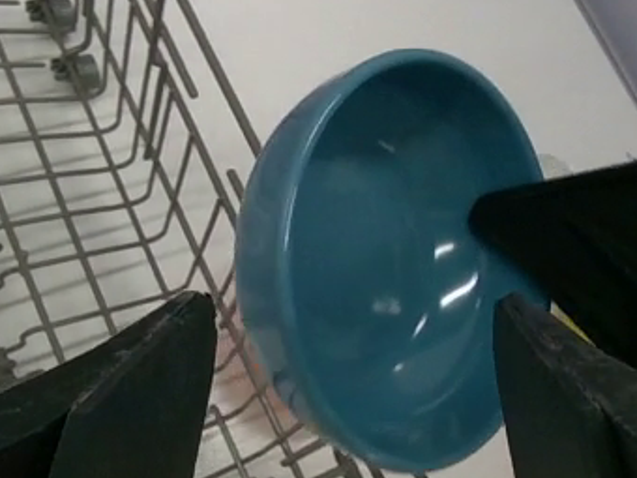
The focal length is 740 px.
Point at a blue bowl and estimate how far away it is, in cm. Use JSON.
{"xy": [368, 287], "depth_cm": 23.1}
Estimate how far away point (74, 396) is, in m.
0.090
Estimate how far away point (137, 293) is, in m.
0.472
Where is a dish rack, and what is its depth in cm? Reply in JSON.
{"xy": [14, 124], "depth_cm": 48.6}
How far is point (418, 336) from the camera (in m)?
0.234
